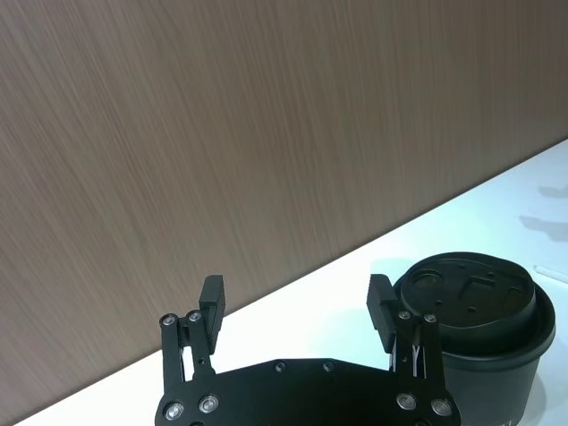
<question>How much distance separates the camera from the cup in cm? Don't guess: give "None" if it isn't shown.</question>
<answer>19</answer>
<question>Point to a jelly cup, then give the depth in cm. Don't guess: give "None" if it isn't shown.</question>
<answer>None</answer>
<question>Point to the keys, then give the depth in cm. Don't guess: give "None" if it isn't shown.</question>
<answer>None</answer>
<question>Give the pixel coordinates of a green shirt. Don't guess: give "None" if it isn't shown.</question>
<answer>None</answer>
<question>Work out how far point (524, 31) is from the camera's viewpoint. (Unit: cm)</question>
<answer>49</answer>
<question>At what distance from the camera does point (504, 276) appear in cm?</question>
<answer>21</answer>
